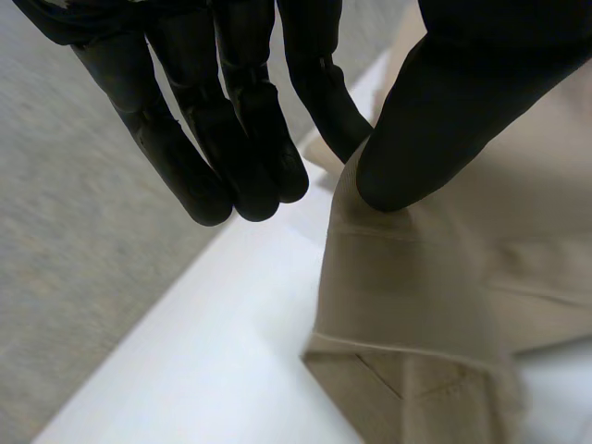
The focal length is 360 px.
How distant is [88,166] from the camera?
0.522 meters

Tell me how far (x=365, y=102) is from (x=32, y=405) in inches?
28.34

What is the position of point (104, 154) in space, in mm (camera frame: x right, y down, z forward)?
(-282, -103, 530)

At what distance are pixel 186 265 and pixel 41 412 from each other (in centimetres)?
29.9

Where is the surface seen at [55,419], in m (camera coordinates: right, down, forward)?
(-0.368, 0.296, 0.548)

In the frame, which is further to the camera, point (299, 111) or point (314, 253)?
point (299, 111)

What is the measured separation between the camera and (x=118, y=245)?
1.837 ft

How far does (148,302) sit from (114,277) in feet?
0.226

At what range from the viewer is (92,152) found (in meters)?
0.521

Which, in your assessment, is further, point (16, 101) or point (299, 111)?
point (299, 111)

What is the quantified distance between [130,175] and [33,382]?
337 mm

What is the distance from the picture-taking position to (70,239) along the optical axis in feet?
1.723

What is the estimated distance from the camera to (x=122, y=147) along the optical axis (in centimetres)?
54.1

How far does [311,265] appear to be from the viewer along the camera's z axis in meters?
0.456

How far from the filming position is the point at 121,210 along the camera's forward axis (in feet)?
1.819

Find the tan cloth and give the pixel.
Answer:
(435,305)

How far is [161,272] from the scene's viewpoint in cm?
59.9
